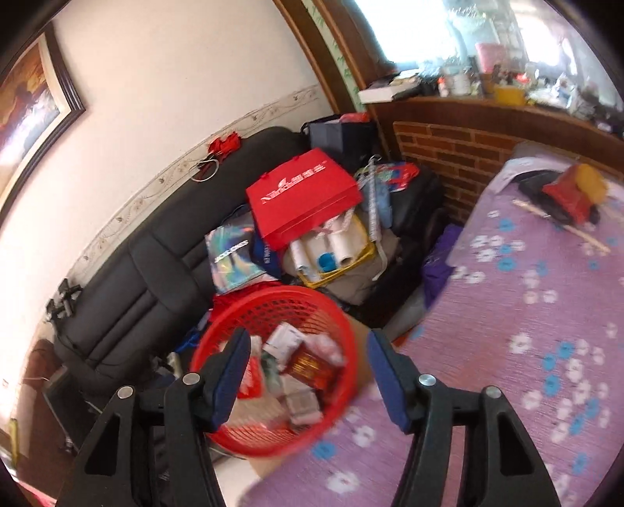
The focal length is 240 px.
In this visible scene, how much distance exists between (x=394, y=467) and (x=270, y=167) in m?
1.102

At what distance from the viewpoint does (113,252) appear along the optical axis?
928 mm

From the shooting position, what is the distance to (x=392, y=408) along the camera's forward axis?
75 millimetres

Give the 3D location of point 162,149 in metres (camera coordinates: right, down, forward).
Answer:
(-0.727, -0.604, 0.929)

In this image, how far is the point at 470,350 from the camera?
182 mm

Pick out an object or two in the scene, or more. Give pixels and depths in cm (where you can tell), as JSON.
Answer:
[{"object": "tabletop", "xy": [527, 332]}, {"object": "red candy wrapper", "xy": [310, 367], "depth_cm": 25.2}]

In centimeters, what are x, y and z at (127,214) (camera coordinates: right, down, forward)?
(-91.0, -28.1, 93.3)

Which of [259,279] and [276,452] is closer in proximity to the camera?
[276,452]

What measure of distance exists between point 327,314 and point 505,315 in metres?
0.198

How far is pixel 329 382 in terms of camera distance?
24.3cm

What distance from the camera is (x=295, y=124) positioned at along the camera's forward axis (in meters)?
1.238

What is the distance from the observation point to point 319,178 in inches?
31.05

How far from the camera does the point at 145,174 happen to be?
92.7cm

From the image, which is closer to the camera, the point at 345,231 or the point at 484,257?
the point at 484,257

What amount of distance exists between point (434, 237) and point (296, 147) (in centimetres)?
74.7

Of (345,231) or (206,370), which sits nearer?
(206,370)

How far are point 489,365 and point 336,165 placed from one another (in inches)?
30.80

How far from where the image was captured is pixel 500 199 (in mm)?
281
